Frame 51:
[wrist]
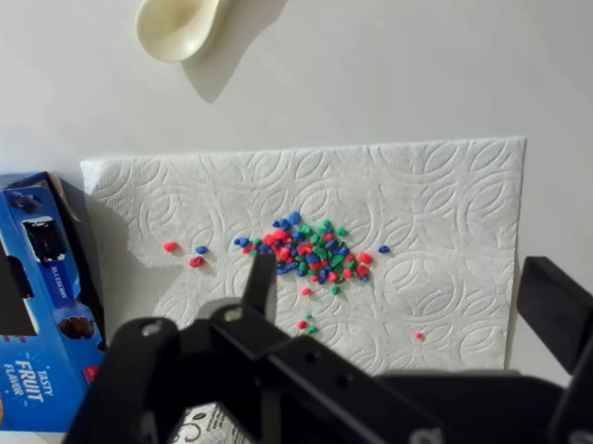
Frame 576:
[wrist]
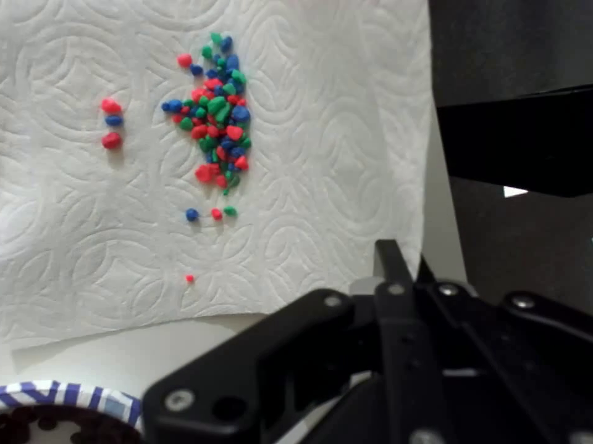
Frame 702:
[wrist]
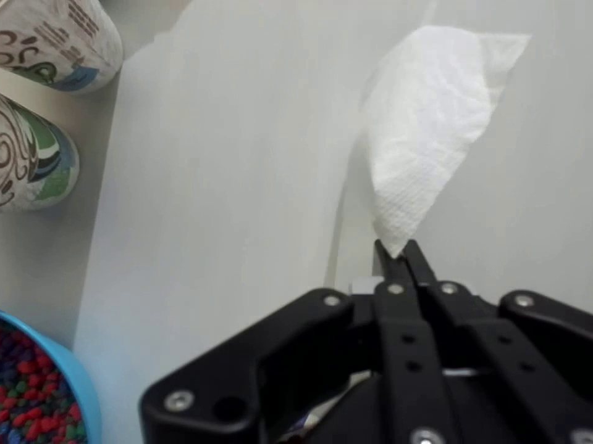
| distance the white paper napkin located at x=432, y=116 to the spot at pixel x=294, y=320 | 91 mm. |
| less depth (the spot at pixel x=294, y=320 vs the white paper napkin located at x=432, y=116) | The spot at pixel x=294, y=320. |
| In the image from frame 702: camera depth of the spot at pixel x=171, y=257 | 306 mm. |
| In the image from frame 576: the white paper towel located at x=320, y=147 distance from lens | 247 mm. |
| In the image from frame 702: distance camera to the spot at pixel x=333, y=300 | 119 mm. |
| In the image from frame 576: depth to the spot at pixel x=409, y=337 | 97 mm. |
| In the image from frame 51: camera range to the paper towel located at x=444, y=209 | 281 mm. |
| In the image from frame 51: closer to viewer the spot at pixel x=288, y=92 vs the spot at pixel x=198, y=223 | The spot at pixel x=288, y=92. |
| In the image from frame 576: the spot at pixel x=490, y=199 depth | 952 mm. |
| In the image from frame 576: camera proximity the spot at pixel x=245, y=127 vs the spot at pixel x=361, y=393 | The spot at pixel x=361, y=393. |
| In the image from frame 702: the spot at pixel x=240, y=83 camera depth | 311 mm. |
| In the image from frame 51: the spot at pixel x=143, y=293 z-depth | 334 mm. |
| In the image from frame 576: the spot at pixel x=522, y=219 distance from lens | 974 mm. |
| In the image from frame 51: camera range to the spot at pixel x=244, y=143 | 286 mm. |
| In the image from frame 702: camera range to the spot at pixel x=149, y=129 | 315 mm. |
